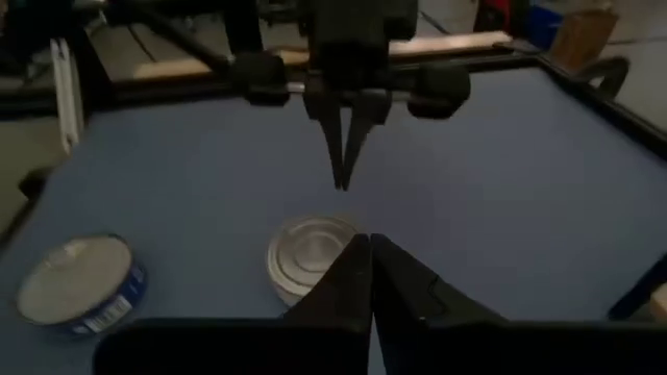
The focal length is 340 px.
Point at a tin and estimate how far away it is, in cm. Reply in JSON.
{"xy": [309, 254], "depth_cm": 28.1}
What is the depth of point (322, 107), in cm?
26.6
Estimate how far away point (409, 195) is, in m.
0.367
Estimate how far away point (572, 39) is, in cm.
244.0
